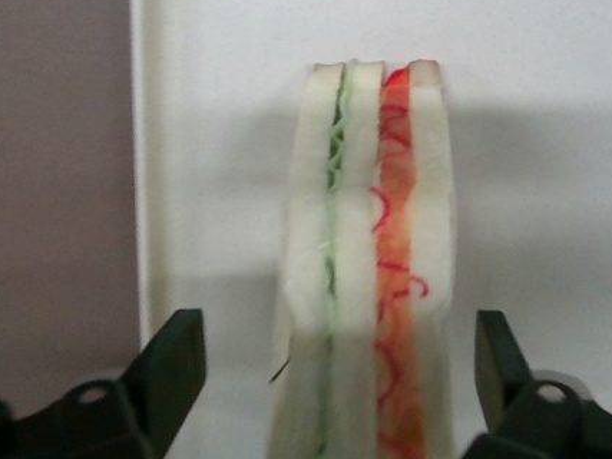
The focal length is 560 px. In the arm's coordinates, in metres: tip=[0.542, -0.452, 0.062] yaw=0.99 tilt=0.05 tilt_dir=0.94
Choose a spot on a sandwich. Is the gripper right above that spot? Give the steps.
Sandwich: at (374, 270)
Where the gripper would land: (343, 326)
Error right in the image ≈ 0.010 m
Error up in the image ≈ 0.020 m
Image right, in the arm's axes = (cos(yaw), sin(yaw)) = (cos(0.99), sin(0.99)) = (0.549, 0.836)
Image up, in the arm's axes = (-sin(yaw), cos(yaw)) = (-0.836, 0.549)
Move = error right × image right + error up × image up = 0.010 × (0.549, 0.836) + 0.020 × (-0.836, 0.549) = (-0.011, 0.019) m
Goal = tip + move = (0.542, -0.452) + (-0.011, 0.019) = (0.531, -0.433) m
Distance to move = √((-0.011)² + 0.019²) = 0.022 m
Lined up (within 0.02 m)? 0.022 ≥ 0.02, so no
